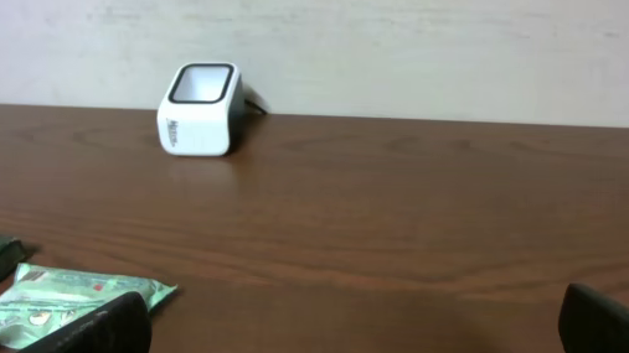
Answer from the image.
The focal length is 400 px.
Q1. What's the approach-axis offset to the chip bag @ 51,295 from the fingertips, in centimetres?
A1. 14.3 cm

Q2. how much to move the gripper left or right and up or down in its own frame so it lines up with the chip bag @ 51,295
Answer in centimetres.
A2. left: 20.4 cm, down: 11.5 cm

